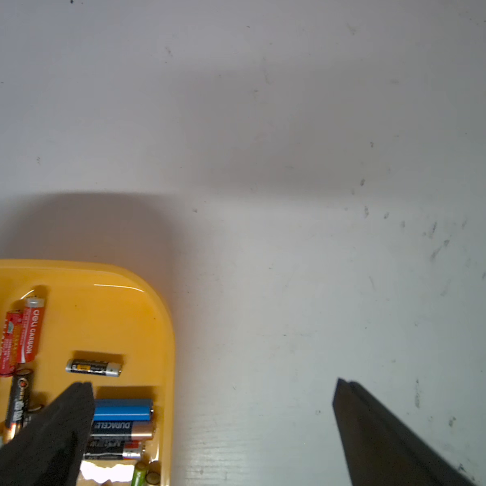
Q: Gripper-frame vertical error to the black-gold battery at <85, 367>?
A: 9.4cm down
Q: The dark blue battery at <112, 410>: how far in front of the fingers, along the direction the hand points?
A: 7.1cm
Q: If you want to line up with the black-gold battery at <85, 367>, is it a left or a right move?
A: left
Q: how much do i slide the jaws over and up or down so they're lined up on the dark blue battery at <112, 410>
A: 7.7cm to the left / 11.6cm down
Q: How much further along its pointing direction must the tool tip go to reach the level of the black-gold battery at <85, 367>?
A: 9.0cm
